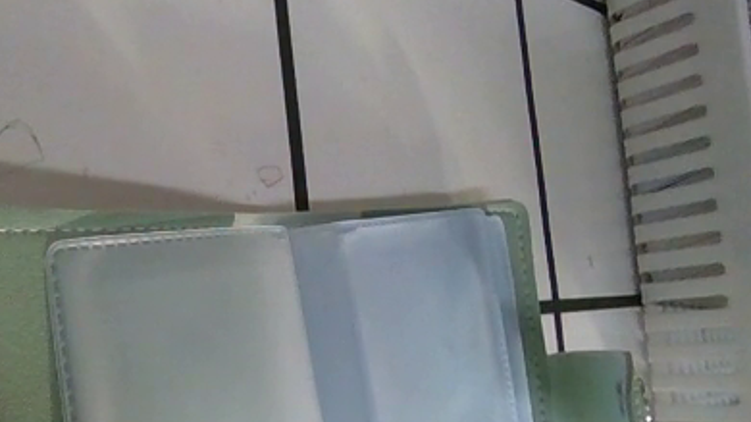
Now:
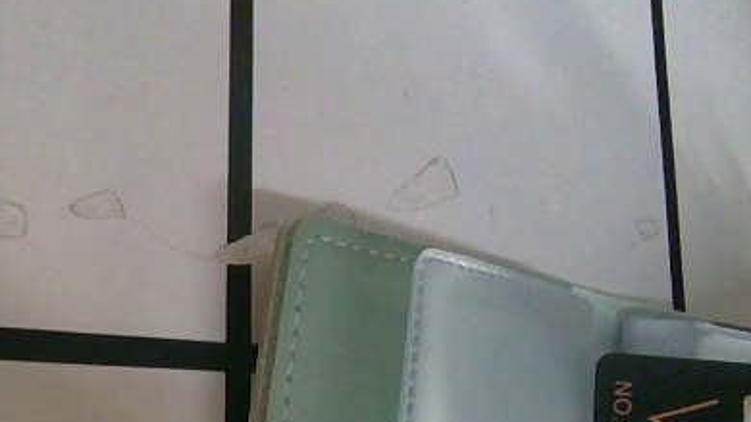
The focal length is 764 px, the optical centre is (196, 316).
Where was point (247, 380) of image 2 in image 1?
out of view
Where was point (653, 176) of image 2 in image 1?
[275, 122]
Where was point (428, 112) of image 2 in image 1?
[1, 72]
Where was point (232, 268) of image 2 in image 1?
out of view
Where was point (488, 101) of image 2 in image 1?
[76, 56]
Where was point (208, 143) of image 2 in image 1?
out of view
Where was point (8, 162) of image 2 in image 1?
out of view
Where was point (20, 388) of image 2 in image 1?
out of view
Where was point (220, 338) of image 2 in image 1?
out of view
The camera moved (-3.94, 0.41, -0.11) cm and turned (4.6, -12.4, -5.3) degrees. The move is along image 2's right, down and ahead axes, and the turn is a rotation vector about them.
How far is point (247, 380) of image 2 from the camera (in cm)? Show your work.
Match in image 1: out of view, so can't triangulate
Estimated depth ≈ 10.5 cm
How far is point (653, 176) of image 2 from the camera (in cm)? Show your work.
Match in image 1: (275, 122)
Lens distortion: small
With the camera's turn undone = (275, 122) rotated by (-4.6, 12.4, 5.3) degrees = (461, 194)
Shift in x = 461 − 653 = -192 px
Pixels from centre = 461 − 196 = 265 px
Depth = (focal length × move right − pixels from centre × move ahead) ÷ shift = (764 × (-3.94) − 265 × (-0.11)) ÷ (-192) = (-3010.16 − (-29.15)) ÷ (-192) = -2981.01 ÷ (-192) = 15.5 cm
